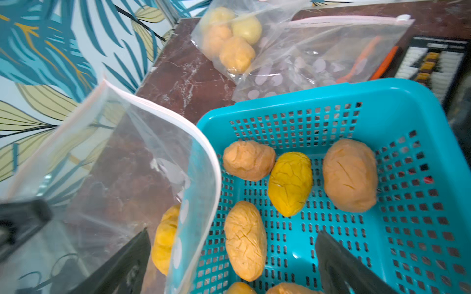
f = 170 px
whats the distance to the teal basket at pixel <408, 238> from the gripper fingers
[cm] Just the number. 19.9
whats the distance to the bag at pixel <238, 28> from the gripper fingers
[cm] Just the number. 41.4
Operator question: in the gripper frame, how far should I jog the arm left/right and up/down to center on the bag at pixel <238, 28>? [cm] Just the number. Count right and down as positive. (1.1, -14.3)
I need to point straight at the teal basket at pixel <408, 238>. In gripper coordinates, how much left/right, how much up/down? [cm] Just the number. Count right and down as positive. (18.0, 6.8)
